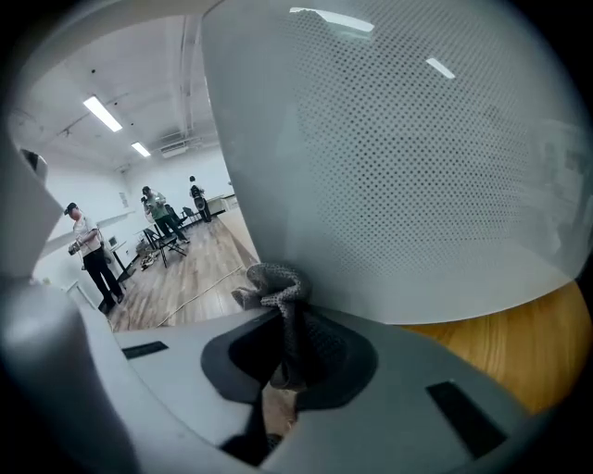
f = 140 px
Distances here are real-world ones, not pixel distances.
Query: dist pixel 216,164 to pixel 184,160?
Result: About 120cm.
Query: I want to know how far pixel 224,232 is from the camera.
Result: About 303cm.
Query: Which of pixel 184,160 and pixel 188,121 is at the greater distance from the camera?
Result: Pixel 184,160.
Query: Quick one: depth of pixel 178,288?
Result: About 144cm.
Query: How far away from the viewer does pixel 193,139 sit?
Result: About 374cm.
